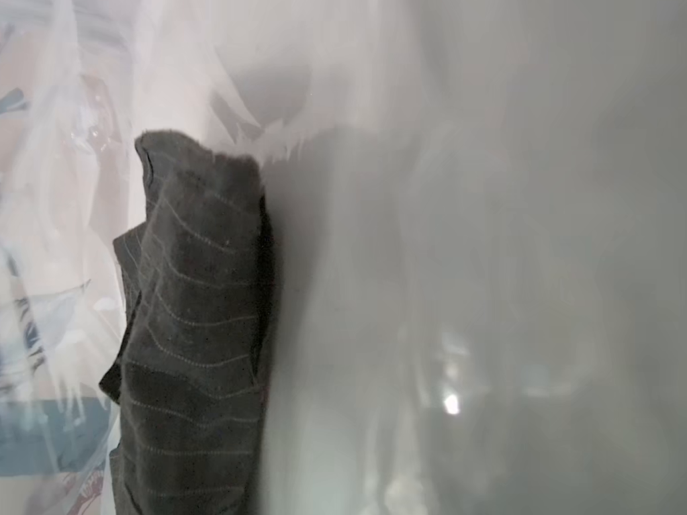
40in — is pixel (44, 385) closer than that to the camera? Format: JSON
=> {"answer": true}
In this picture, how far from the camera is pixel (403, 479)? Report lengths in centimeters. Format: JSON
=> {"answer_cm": 10.6}
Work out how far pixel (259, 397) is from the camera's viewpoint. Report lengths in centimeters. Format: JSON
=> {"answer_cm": 15.8}
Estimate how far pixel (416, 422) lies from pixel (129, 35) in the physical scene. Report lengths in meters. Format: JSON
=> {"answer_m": 0.624}
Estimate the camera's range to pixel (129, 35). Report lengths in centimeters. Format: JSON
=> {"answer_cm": 56.1}
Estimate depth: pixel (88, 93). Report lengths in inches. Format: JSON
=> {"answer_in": 20.8}
